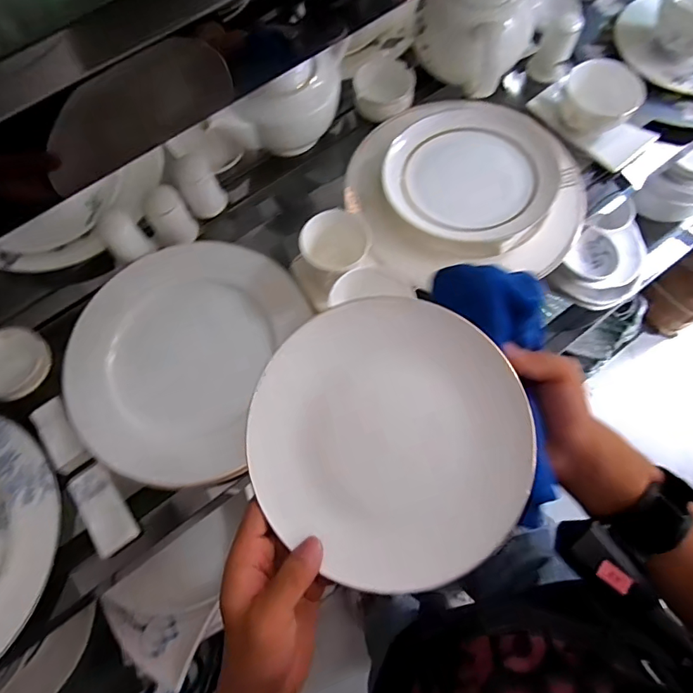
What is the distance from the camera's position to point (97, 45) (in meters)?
0.255

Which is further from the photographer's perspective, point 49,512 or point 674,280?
point 674,280

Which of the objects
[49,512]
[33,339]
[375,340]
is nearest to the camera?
[375,340]

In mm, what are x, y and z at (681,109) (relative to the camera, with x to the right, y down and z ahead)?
(416, -293, 589)

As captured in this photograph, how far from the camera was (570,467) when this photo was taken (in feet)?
1.127

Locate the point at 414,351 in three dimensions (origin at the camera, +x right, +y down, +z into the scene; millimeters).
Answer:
(46, 4, 323)

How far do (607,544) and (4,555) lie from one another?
505mm

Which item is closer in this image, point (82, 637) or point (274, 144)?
point (274, 144)

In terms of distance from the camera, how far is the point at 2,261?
1.777 ft

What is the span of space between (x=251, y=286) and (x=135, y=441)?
0.196 meters

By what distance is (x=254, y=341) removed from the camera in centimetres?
50.1

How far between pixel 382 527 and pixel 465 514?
0.053 metres

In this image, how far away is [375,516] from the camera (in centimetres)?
31.0

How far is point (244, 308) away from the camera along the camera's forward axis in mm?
507

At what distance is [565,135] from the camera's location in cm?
59.0

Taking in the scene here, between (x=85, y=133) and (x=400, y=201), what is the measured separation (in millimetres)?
314

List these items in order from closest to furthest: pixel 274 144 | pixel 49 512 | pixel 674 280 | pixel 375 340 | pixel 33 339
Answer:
pixel 375 340
pixel 49 512
pixel 33 339
pixel 274 144
pixel 674 280

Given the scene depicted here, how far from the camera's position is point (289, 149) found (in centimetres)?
58.8

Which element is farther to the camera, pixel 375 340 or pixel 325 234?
pixel 325 234

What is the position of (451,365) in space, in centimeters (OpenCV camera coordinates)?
(7.0, 1.2, 31.6)

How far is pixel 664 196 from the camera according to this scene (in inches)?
34.33

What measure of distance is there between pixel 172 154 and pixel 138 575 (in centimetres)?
53.1

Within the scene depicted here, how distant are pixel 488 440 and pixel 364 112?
0.483 meters
